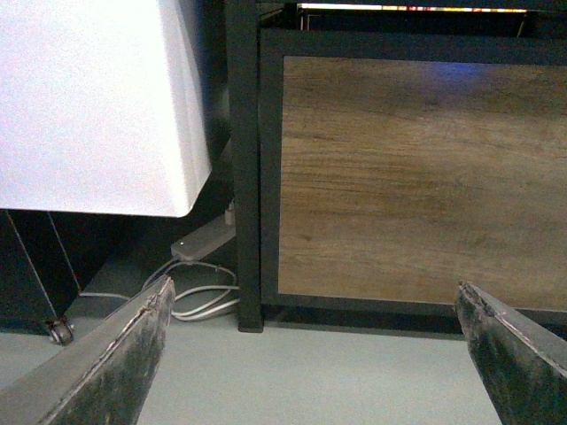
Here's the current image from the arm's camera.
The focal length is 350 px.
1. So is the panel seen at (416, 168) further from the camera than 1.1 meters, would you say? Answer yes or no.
No
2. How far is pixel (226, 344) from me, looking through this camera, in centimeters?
About 69.2 centimeters
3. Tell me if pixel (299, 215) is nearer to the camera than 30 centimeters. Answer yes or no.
No
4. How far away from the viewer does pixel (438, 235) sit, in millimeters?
About 536 millimeters
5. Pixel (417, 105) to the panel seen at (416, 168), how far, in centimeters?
About 8.5 centimeters
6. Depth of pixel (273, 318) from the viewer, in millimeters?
About 737 millimeters
